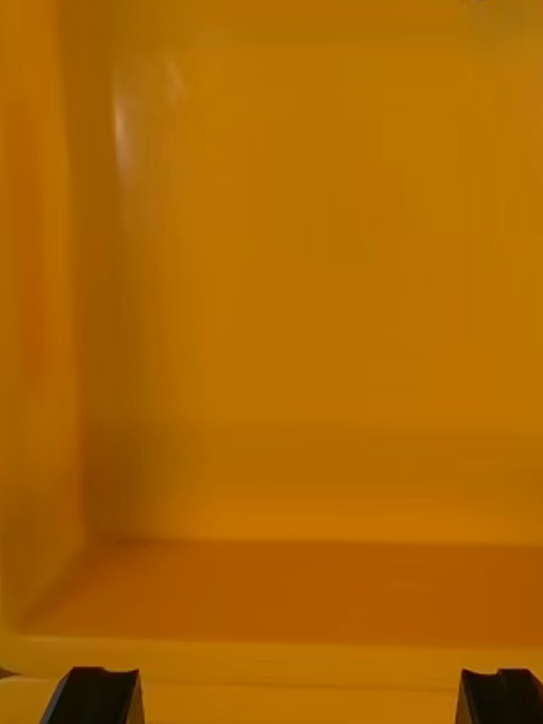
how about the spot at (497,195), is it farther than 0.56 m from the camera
No.
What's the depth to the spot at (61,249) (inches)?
Around 10.7 in.
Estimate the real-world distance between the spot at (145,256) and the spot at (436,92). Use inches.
Around 5.0 in.
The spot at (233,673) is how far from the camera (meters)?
Around 0.237 m.
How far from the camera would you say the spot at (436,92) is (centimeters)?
Around 25.5 cm.
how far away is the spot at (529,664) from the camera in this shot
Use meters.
Around 0.227 m.
